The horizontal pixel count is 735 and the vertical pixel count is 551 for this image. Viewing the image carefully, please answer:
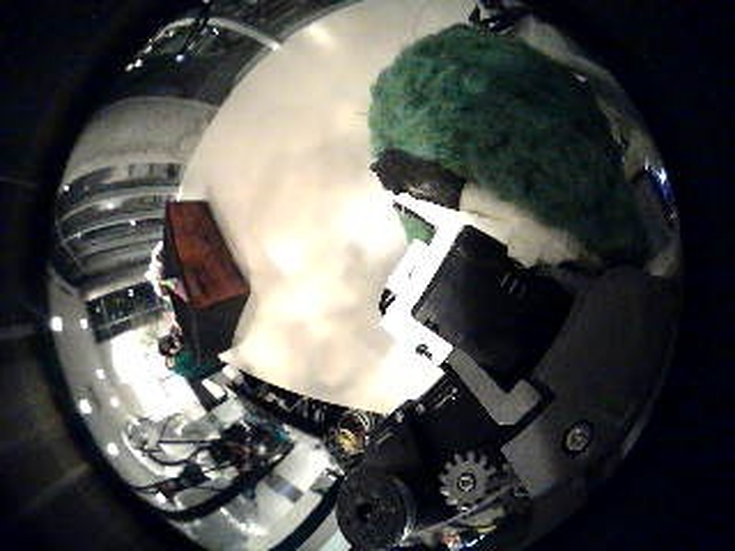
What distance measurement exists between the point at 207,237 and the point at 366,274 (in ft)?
1.379

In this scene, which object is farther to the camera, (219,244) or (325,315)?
(219,244)

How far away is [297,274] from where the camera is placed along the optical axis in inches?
10.88

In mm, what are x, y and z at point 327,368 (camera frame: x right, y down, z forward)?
(-71, 182, 292)

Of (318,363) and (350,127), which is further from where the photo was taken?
(318,363)

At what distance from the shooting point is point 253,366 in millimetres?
440

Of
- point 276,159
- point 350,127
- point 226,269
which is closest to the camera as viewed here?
point 350,127

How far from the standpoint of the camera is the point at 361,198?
0.208m

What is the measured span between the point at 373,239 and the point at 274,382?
485 mm

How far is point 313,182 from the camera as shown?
0.760ft

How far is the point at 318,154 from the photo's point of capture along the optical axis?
220mm

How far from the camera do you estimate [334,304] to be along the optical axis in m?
0.256

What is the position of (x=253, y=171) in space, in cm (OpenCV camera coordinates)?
(-22.9, -20.7, 28.4)

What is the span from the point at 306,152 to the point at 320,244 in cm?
14.9

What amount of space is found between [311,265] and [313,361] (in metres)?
0.191

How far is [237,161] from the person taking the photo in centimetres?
30.6

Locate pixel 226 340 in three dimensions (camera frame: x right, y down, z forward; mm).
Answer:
(-441, 221, 428)

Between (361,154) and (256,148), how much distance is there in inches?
10.33

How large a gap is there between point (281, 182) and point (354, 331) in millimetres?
275

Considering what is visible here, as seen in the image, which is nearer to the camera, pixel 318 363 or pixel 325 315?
pixel 325 315

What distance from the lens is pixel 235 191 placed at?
1.055 ft

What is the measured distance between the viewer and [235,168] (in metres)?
0.312

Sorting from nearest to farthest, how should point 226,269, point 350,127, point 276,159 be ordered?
point 350,127
point 276,159
point 226,269
